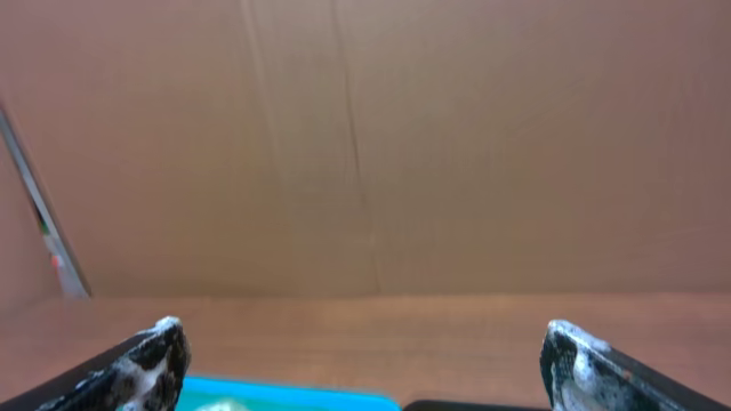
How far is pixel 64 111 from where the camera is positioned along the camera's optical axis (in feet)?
2.453

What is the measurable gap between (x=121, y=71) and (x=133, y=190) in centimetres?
23.8

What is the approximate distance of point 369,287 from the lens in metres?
0.704

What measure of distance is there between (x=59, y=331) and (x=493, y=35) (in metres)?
0.979

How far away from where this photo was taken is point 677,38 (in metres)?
0.470

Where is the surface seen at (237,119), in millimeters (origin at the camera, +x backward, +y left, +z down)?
(-656, 222, -150)

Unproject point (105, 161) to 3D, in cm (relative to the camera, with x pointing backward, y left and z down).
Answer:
(-76.5, 53.4, -8.8)

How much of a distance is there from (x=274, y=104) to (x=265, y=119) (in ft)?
0.106

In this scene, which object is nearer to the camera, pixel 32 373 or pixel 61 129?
pixel 32 373

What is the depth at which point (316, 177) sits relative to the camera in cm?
65.6

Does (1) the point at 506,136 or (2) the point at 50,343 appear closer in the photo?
(1) the point at 506,136

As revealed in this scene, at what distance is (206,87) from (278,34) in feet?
0.547

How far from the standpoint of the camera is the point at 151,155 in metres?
0.729

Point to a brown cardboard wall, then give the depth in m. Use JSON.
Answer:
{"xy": [366, 148], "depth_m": 0.618}

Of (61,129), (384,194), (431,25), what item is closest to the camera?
(431,25)

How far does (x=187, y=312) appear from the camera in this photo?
0.755 metres

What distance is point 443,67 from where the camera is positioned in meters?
0.548

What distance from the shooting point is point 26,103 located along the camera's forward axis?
2.517 feet
